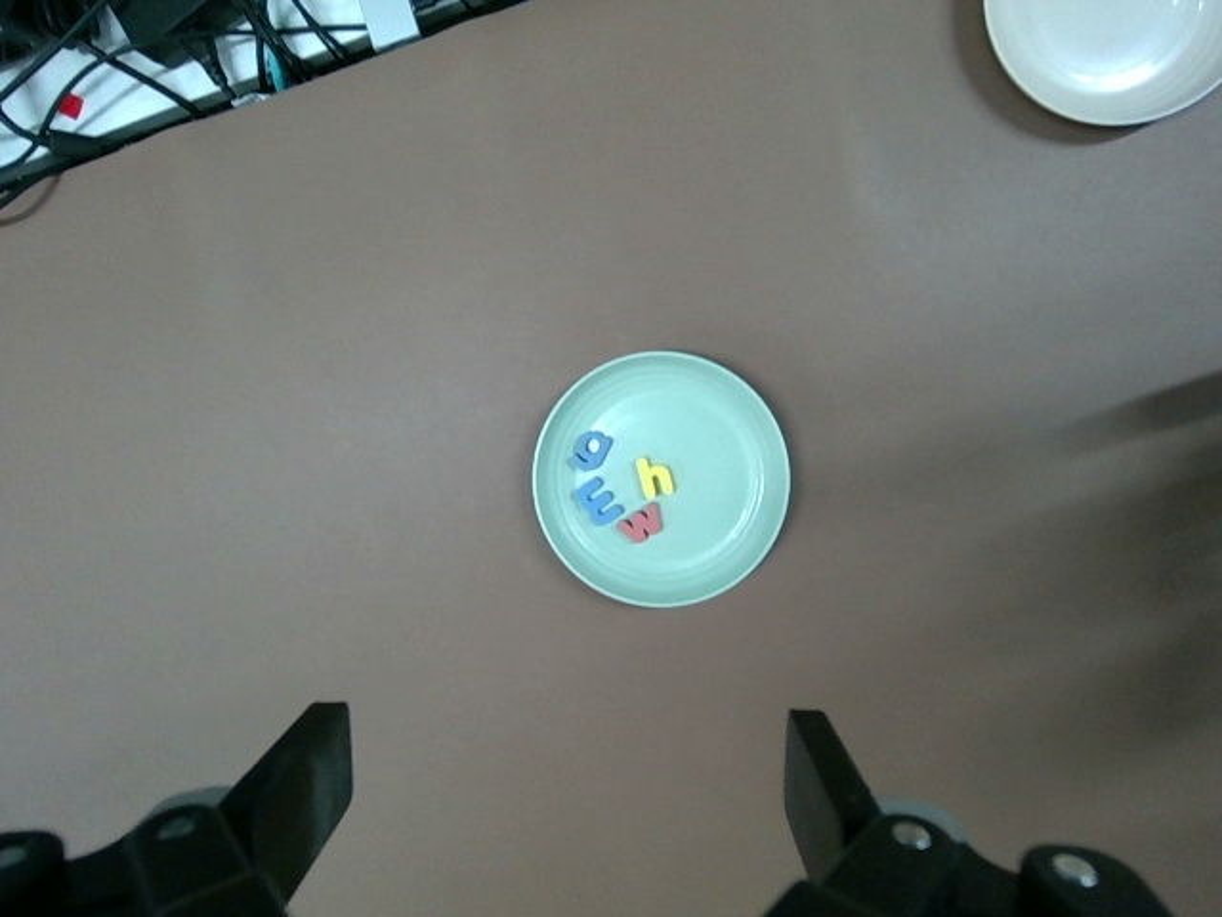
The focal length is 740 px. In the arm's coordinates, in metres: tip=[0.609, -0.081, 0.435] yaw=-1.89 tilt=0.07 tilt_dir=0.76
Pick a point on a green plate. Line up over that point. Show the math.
Green plate: at (676, 411)
Spot straight below the gripper: (640, 514)
Offset right in the image ≈ 0.030 m
Offset up in the image ≈ 0.082 m
Image right, in the arm's axes = (cos(yaw), sin(yaw)) = (cos(-1.89), sin(-1.89)) = (-0.314, -0.949)
Image up, in the arm's axes = (-sin(yaw), cos(yaw)) = (0.949, -0.314)
Move = offset right × image right + offset up × image up = 0.030 × (-0.314, -0.949) + 0.082 × (0.949, -0.314) = (0.068, -0.054) m
Goal = tip + move = (0.609, -0.081) + (0.068, -0.054) = (0.677, -0.135) m
Distance to move = √(0.068² + (-0.054)²) = 0.087 m
Lined up before the move (within 0.02 m)? 0.087 ≥ 0.02, so no
